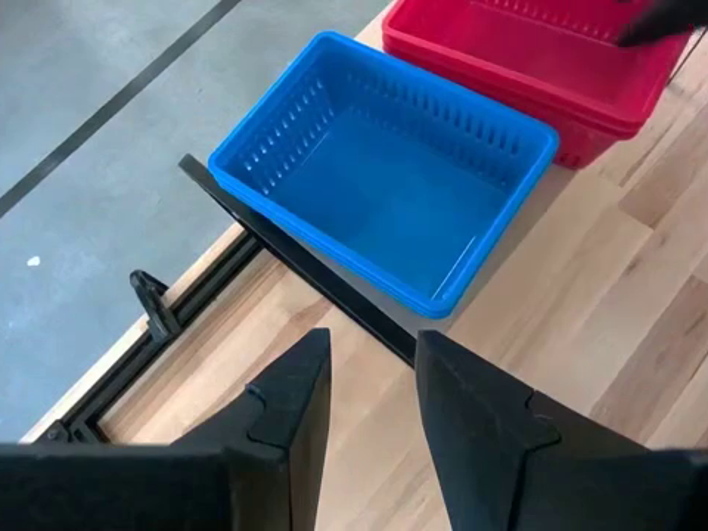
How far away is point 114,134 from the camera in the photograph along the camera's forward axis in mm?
1699

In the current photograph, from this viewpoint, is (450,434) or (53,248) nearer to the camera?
(450,434)

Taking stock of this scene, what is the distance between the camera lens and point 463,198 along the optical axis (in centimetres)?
44.0

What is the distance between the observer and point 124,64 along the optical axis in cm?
182.3

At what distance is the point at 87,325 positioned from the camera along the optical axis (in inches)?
56.61

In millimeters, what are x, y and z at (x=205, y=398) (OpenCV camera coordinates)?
(-139, 125, 440)

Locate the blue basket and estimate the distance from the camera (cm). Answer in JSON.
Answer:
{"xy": [388, 168], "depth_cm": 46.1}

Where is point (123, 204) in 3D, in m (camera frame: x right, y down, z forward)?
(-0.781, -0.207, 1.585)

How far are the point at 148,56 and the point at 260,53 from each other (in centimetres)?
45.8

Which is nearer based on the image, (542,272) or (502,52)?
(542,272)

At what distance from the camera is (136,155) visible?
1.652 metres

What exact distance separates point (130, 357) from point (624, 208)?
49.5 centimetres

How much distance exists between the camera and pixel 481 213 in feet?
1.422

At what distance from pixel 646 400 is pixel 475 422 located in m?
0.405

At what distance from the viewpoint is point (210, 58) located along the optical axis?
5.834 feet

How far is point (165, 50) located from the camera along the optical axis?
1.821 m

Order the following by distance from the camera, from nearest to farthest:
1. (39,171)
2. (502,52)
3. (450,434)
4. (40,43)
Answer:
1. (450,434)
2. (502,52)
3. (39,171)
4. (40,43)

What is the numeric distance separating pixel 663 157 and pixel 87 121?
6.100ft
